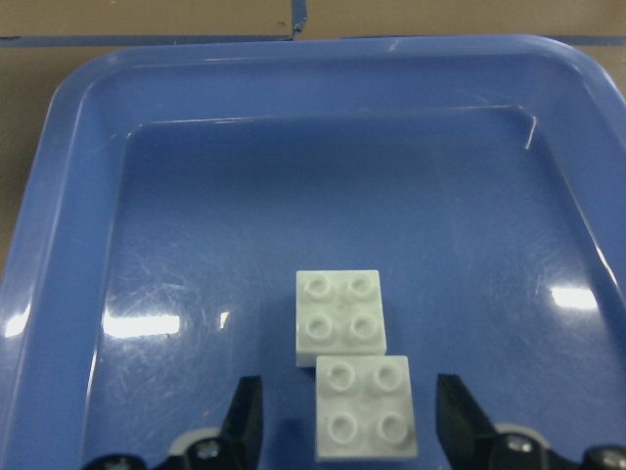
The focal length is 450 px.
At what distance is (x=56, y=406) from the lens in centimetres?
15.5

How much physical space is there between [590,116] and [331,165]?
0.415 feet

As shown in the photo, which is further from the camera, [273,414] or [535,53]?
[535,53]

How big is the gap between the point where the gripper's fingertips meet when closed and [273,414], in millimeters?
29

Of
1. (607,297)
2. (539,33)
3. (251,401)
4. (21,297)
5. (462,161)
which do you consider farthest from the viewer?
(539,33)

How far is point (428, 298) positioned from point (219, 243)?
3.71 inches

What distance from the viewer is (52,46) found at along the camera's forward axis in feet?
0.880

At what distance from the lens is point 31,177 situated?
180 millimetres

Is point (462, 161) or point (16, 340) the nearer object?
point (16, 340)

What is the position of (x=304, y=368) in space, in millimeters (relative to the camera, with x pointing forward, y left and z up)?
(174, 5, -53)

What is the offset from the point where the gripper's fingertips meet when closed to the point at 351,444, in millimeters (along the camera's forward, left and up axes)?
(-17, 0, -7)

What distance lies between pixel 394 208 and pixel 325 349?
0.084 m

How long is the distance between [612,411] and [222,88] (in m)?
0.220

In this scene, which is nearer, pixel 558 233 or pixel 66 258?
pixel 66 258

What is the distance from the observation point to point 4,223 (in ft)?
0.671

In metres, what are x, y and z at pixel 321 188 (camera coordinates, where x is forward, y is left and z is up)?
(0.219, -0.001, 0.021)

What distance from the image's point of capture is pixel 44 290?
16.0 cm

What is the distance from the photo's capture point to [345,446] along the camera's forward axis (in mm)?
143

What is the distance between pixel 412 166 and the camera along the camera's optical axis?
0.745ft

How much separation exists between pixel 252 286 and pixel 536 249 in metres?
0.128

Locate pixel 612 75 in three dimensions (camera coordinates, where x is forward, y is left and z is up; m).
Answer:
(0.271, -0.178, 0.094)

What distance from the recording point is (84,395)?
0.543 ft

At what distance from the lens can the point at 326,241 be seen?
20.4 centimetres

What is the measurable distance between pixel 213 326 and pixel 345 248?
0.215 ft

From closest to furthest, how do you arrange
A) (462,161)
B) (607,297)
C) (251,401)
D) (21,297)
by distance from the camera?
(251,401) → (21,297) → (607,297) → (462,161)

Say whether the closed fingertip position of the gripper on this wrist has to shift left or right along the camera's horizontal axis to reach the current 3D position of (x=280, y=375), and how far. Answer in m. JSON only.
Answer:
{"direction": "left", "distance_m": 0.026}

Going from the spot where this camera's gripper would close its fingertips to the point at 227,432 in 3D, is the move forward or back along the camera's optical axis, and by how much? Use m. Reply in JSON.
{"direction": "back", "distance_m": 0.042}
